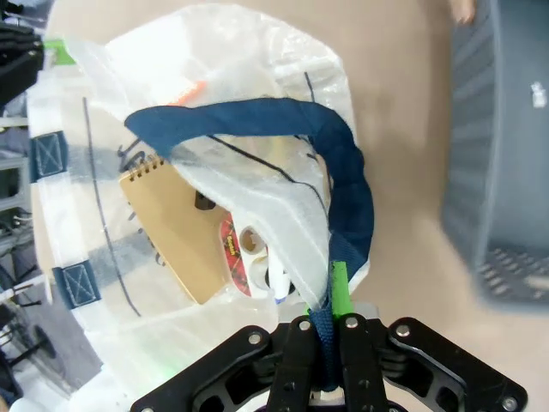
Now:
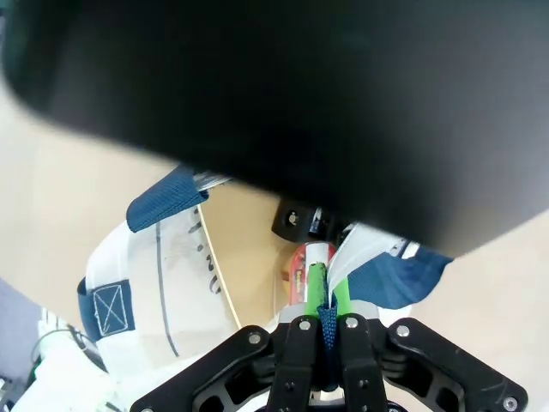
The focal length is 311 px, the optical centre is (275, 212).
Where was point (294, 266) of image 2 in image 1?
[223, 232]
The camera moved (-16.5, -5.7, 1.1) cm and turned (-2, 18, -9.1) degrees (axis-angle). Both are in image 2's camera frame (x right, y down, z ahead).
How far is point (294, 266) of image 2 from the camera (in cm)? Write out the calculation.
Same point in image 1: (223, 232)
Lens distortion: small
Without the rotation = (223, 232) rotated by (2, -18, 9.1) degrees = (112, 205)
Parallax in x = 112 - 294 = -182 px
Pixels from centre = 112 - 275 = -163 px
Depth = (focal length × move right - pixels from centre × move ahead) / parallax = (311 × (-16.5) - (-163) × 1.1) / (-182) = (-5131.5 - (-179.3)) / (-182) = -4952.2 / (-182) = 27.2 cm
